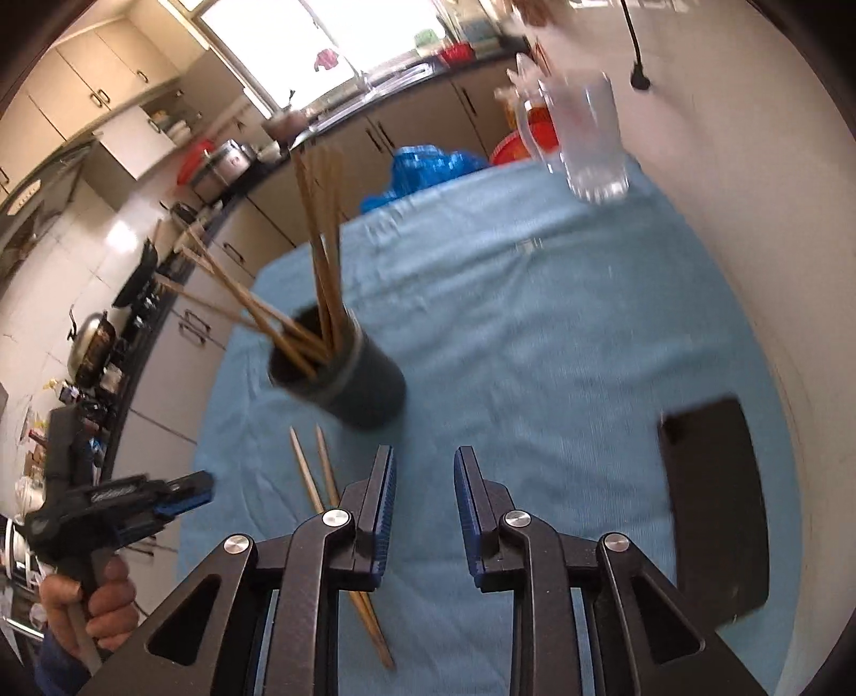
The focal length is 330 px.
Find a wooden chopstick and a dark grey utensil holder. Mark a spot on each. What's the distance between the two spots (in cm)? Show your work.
Wooden chopstick: at (364, 607), depth ≈ 20.6 cm
Dark grey utensil holder: at (361, 387), depth ≈ 24.9 cm
Difference in the image plane ≈ 17.3 cm
Depth difference = 24.9 − 20.6 = 4.3 cm
Distance = √(difference in the image plane² + depth difference²) = √(17.3² + 4.3²) = 17.8 cm
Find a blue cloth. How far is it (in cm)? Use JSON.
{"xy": [542, 322], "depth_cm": 27.3}
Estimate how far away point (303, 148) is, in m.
1.119
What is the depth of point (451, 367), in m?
0.293
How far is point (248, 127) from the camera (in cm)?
135.1
